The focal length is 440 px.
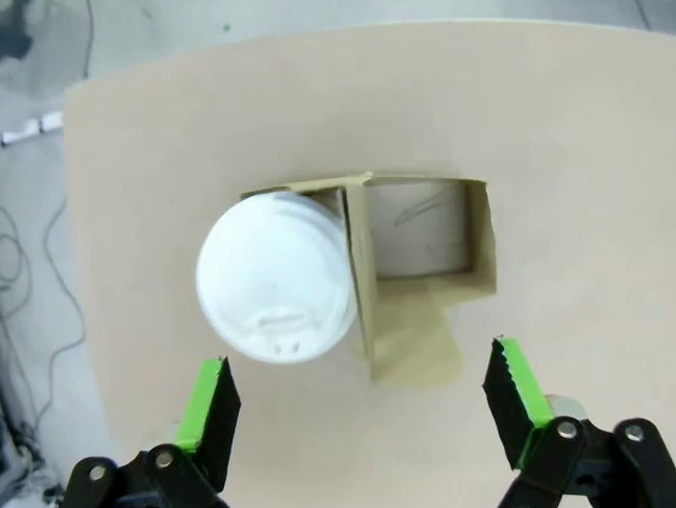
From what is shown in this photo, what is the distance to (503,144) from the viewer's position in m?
0.383

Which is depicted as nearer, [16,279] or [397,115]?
[397,115]

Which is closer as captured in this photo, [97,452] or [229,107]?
[229,107]

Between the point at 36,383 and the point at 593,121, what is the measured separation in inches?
77.17

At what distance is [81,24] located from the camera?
1.312 m

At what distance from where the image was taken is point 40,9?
1.327m

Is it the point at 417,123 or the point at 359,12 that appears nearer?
the point at 417,123

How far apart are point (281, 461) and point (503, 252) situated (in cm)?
31.0

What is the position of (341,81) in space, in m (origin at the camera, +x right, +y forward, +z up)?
(0.003, 0.390, 0.161)

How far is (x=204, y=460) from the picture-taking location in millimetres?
97

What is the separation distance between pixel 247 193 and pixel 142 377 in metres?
0.232

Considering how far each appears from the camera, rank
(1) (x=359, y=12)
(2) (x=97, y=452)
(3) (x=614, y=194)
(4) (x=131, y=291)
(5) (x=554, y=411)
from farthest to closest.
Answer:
1. (2) (x=97, y=452)
2. (1) (x=359, y=12)
3. (4) (x=131, y=291)
4. (3) (x=614, y=194)
5. (5) (x=554, y=411)

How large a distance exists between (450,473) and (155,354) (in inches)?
13.24

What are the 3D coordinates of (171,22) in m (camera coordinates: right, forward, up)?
(-0.563, 1.271, 0.782)

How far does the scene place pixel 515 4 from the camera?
1.151 metres

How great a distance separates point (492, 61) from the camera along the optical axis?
0.376 metres

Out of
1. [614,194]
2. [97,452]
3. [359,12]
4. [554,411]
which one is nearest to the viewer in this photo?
[554,411]

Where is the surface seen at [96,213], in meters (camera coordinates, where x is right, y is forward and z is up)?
(-0.258, 0.420, 0.042)

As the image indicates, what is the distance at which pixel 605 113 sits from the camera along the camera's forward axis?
0.370m

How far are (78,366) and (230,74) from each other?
4.850 ft

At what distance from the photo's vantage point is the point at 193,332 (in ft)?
1.387

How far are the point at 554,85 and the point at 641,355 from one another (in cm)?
30.0

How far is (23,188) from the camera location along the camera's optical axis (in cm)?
139.1
